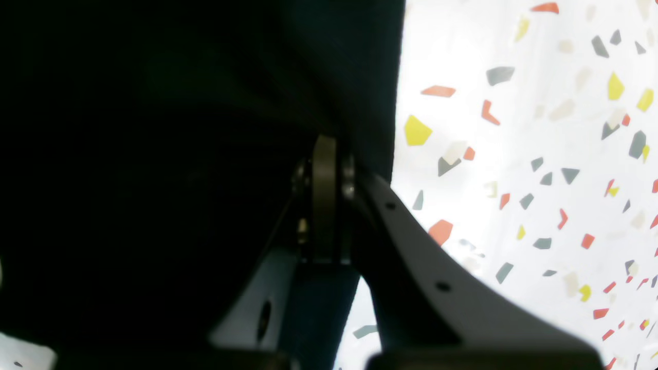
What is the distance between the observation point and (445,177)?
120 mm

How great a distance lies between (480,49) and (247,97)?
0.088 meters

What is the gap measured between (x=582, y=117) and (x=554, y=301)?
0.102 m

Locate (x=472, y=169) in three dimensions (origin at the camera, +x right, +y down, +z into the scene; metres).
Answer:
(0.062, -0.007, 0.122)

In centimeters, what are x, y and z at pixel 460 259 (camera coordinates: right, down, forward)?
(6.3, 3.6, 13.5)

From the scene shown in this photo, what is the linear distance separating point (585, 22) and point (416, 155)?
0.084 m

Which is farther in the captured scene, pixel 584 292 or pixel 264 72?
pixel 584 292

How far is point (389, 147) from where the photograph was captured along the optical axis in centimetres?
11.0

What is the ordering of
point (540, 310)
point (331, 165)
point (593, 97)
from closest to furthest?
point (331, 165) → point (593, 97) → point (540, 310)

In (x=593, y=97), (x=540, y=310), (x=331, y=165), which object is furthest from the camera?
(x=540, y=310)

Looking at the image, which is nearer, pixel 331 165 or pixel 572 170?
pixel 331 165

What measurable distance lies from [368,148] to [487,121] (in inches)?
2.08

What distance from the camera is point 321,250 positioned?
9.7 centimetres

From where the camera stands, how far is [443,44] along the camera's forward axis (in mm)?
103

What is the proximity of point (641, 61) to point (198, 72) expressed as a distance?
0.181m

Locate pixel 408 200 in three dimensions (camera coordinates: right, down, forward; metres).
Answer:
(0.034, 0.006, 0.121)

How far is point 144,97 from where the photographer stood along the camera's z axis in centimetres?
8.8

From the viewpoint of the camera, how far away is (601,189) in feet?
0.452

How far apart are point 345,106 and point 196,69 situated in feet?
0.163

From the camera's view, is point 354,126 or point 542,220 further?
point 542,220

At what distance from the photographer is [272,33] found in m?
0.089

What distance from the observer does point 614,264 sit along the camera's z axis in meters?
0.157

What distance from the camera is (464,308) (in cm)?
5.1
